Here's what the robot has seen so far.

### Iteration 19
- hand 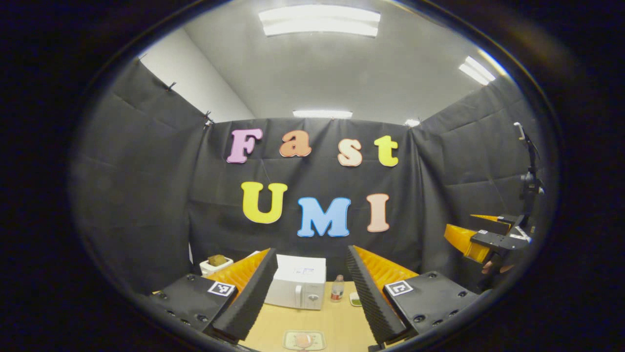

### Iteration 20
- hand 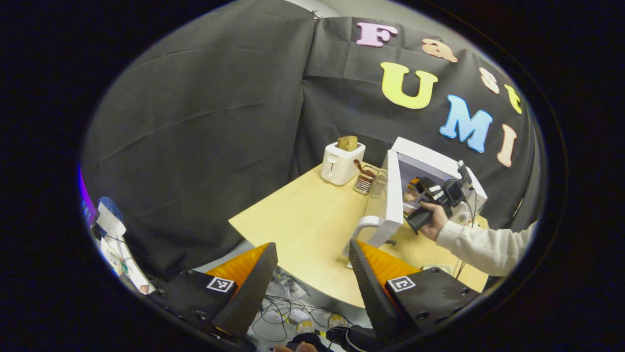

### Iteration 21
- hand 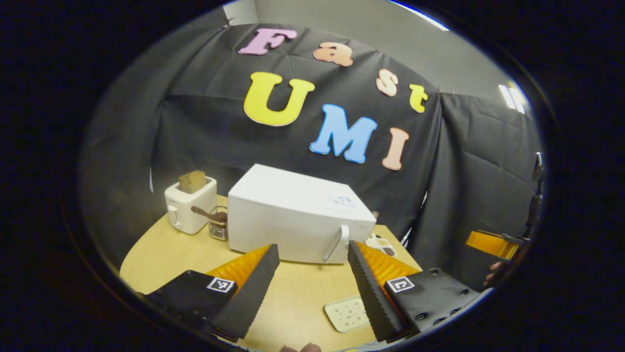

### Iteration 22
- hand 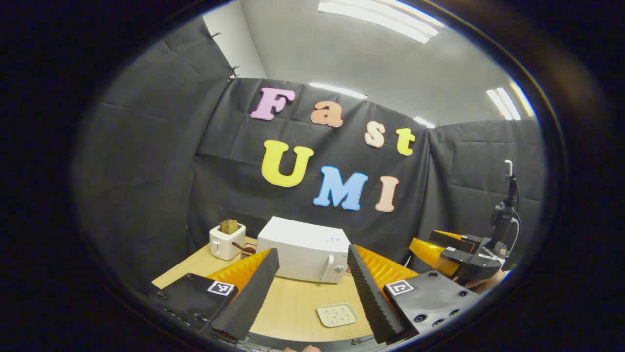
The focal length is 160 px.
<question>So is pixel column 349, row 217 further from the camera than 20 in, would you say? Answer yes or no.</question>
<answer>yes</answer>
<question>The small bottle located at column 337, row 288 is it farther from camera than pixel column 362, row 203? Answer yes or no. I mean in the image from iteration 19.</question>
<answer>no</answer>
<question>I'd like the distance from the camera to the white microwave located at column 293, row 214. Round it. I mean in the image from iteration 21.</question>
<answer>15 in</answer>
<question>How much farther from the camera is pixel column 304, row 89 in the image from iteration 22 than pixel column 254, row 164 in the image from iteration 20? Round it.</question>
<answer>8 in</answer>
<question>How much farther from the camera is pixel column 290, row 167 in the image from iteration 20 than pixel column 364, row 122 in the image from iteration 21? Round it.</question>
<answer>15 in</answer>
